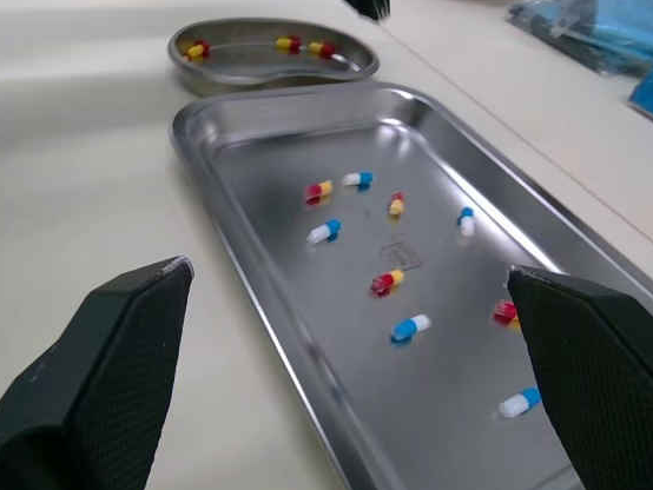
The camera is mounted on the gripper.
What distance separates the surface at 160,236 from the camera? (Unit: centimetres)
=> Somewhere near 24.5 cm.
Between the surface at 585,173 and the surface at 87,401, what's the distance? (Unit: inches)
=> It's about 16.1 in.
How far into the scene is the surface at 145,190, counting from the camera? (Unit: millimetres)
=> Estimated at 267 mm.
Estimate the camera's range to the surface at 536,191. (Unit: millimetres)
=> Depth: 296 mm.
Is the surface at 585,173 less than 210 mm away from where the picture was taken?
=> no
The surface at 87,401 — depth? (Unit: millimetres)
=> Close to 56 mm.
